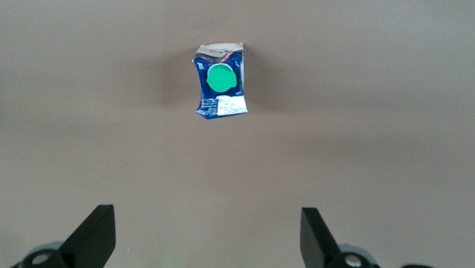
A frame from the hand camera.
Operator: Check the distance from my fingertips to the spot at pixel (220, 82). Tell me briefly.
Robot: About 22.6 cm straight-line.
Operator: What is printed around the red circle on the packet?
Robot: The circle is green, not red.
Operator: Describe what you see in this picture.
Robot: A small blue and white packet with a green circle on it sits alone on a plain, light greyish-beige surface. Two black gripper fingers reach in from the bottom corners, spread apart. Soft shadows fall to either side of the packet.
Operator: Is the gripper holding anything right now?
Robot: No, its fingers are open and not touching anything.
